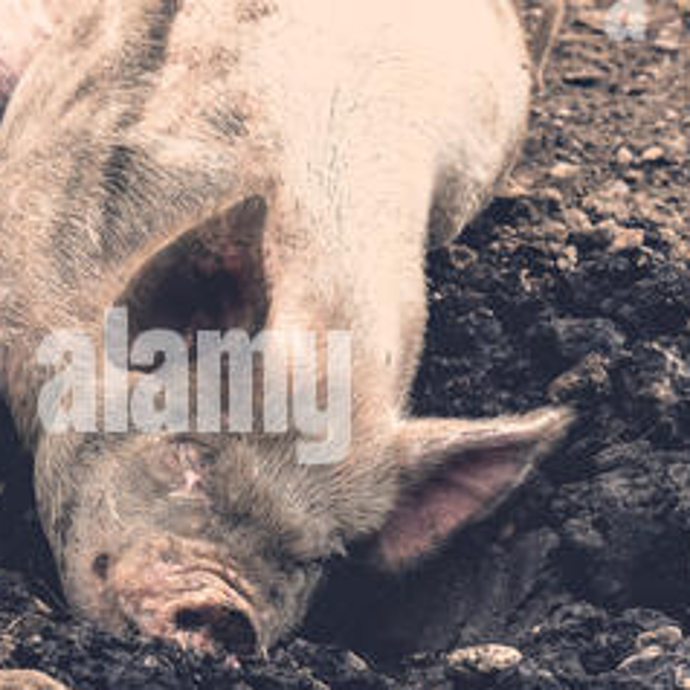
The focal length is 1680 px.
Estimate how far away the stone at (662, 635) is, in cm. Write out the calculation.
Endpoints: (636, 636), (683, 636)
Real size ≈ 11.7 cm
Size in pixels = 683 - 636 = 47 px
Depth = focal length * real size / size in pixels = 1680 * 11.7 / 47 = 418.2 cm
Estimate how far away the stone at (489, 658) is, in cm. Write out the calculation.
Endpoints: (445, 658), (523, 658)
Real size ≈ 19.3 cm
Size in pixels = 523 - 445 = 78 px
Depth = focal length * real size / size in pixels = 1680 * 19.3 / 78 = 415.7 cm
